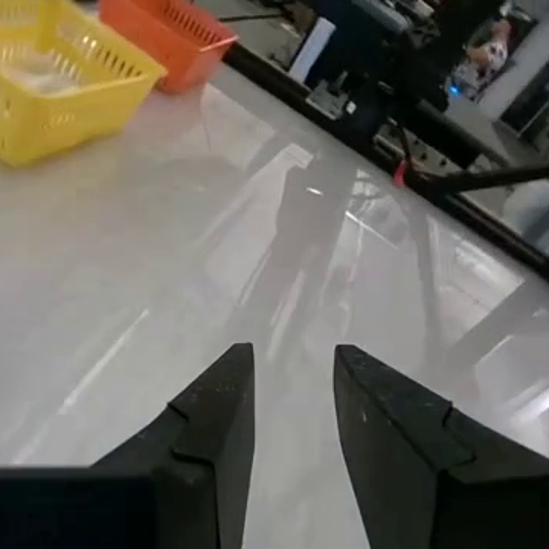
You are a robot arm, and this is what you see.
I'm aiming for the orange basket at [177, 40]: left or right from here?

Left

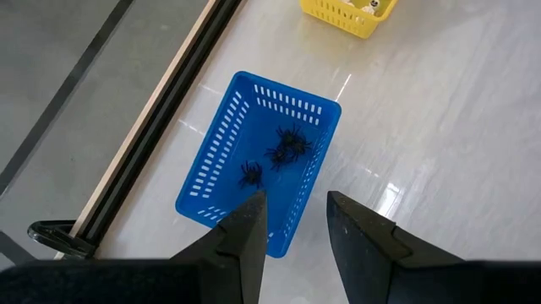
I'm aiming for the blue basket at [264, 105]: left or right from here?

Left

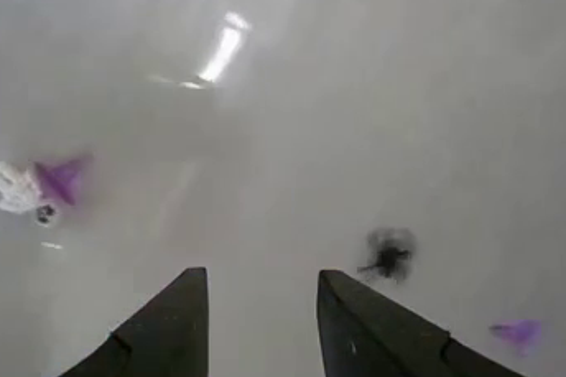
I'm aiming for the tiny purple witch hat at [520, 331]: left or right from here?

Right

